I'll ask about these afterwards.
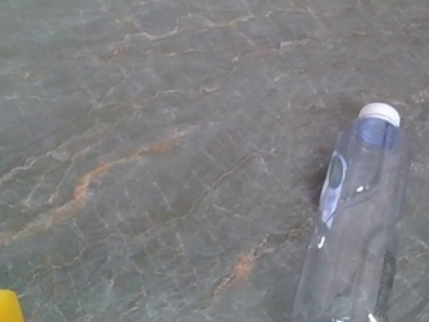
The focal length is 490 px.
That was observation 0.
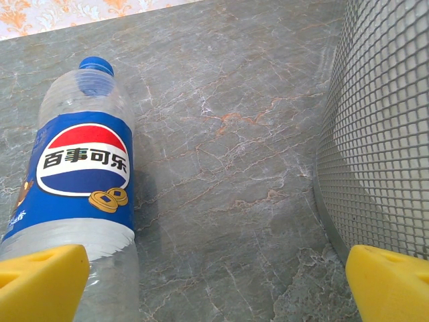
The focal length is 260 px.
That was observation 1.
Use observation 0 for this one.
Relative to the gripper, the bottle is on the right.
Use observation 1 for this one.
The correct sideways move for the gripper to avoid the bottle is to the right.
